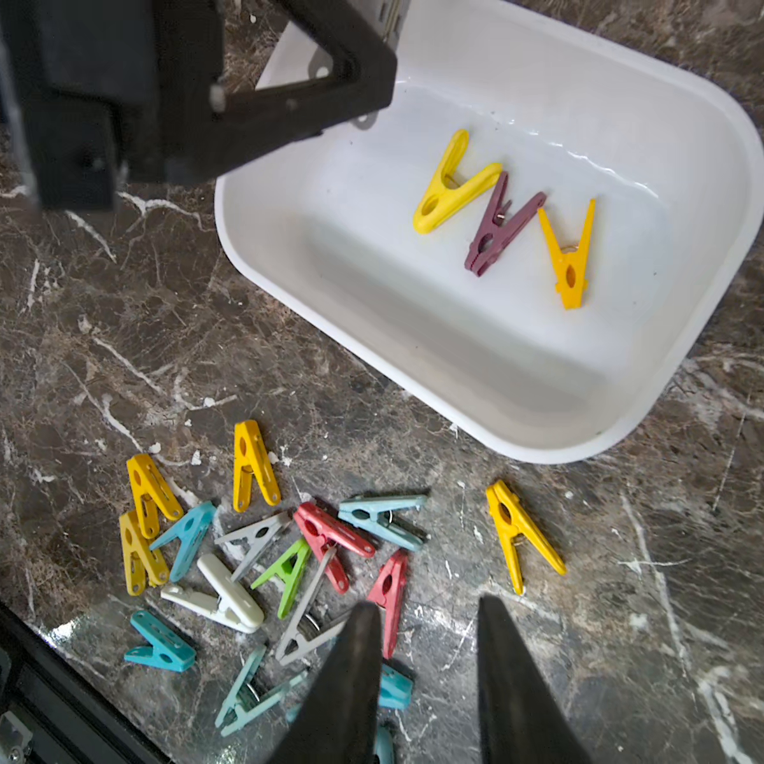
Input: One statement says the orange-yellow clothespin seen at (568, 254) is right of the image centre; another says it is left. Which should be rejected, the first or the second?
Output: the second
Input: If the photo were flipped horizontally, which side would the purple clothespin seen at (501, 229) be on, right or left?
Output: left
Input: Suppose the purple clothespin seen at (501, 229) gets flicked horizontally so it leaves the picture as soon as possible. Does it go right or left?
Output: right
